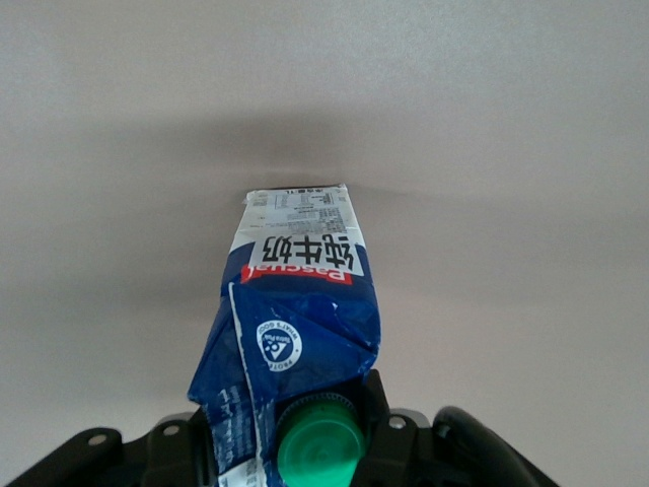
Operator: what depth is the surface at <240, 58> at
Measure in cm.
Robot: About 27.3 centimeters from the camera.
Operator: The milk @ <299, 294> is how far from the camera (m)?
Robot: I'd say 0.146 meters.
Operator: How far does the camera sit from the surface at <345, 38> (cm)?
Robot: I'd say 26.8 centimeters.
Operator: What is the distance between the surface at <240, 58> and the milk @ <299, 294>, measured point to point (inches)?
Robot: 8.0 inches
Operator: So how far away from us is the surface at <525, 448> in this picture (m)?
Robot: Approximately 0.409 meters.
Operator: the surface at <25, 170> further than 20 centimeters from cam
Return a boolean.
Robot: True
